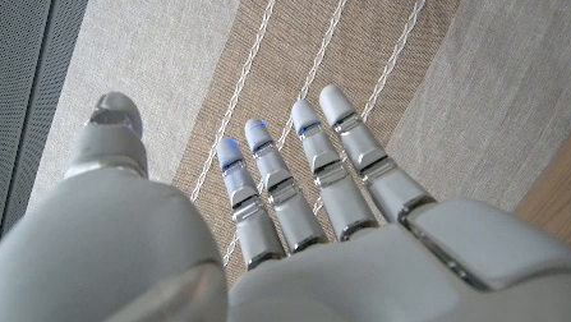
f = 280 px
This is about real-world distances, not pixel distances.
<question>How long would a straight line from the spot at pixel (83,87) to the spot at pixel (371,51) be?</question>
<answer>54.6 cm</answer>
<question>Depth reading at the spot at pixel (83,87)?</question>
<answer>55.7 cm</answer>
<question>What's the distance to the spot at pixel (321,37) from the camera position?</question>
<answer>47.2 cm</answer>
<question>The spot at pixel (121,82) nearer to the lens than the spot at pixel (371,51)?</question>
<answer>no</answer>
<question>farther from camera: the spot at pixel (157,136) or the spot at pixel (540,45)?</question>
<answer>the spot at pixel (157,136)</answer>
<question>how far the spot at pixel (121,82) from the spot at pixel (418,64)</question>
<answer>52.8 cm</answer>
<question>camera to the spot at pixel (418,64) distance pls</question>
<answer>45.3 cm</answer>
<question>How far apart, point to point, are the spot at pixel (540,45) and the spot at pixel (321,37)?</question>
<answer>31.6 cm</answer>
